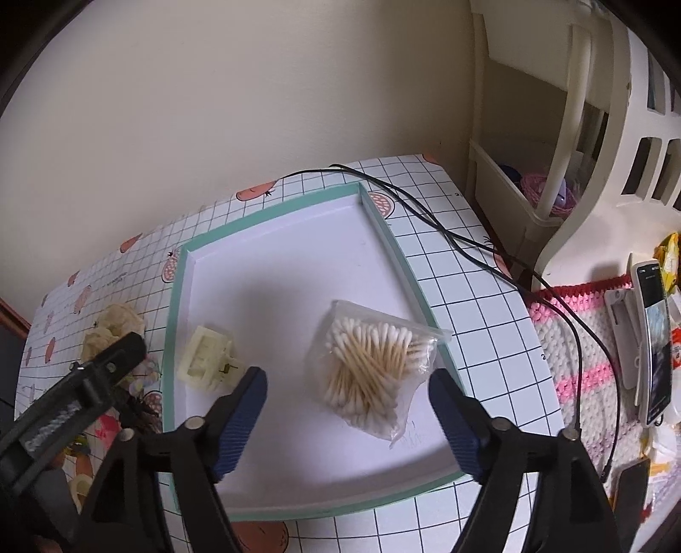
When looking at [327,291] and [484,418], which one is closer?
[484,418]

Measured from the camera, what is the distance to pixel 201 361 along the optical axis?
190 millimetres

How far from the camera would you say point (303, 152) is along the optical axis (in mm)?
371

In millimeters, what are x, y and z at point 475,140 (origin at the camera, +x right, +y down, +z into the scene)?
(216, -261, 334)

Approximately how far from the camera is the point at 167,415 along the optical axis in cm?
17.0

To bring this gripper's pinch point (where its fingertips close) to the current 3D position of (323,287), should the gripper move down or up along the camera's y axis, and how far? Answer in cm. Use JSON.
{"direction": "up", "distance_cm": 4.7}

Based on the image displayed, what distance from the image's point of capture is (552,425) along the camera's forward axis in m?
0.141

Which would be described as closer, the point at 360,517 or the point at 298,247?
the point at 360,517

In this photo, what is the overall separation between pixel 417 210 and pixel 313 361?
200 mm

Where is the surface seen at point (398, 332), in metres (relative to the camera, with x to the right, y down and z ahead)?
(0.035, 0.022, 0.167)

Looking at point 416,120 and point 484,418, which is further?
point 416,120

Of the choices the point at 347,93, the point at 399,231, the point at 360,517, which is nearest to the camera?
the point at 360,517

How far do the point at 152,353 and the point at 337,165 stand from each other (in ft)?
1.161

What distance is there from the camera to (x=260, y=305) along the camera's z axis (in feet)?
0.798

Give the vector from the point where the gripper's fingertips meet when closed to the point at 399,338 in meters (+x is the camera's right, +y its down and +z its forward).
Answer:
(0.034, -0.011, 0.036)

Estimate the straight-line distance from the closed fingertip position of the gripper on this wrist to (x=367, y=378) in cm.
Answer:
3.5

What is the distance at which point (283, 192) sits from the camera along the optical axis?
1.118 feet

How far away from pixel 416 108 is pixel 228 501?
1.745 ft

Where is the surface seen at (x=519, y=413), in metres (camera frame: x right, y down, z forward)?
(0.135, 0.088, 0.155)

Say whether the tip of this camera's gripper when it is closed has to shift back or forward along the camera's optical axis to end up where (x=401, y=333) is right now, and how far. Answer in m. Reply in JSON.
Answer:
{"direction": "forward", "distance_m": 0.037}

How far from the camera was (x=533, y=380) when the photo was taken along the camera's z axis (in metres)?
0.164

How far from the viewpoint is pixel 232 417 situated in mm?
75

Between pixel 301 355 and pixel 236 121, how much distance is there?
355 millimetres

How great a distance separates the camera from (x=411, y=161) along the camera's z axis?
336 millimetres

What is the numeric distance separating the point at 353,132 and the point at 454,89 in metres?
0.184

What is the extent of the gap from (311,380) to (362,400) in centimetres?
5.7

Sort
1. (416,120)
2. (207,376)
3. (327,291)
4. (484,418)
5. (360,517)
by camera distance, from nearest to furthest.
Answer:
(484,418) → (360,517) → (207,376) → (327,291) → (416,120)
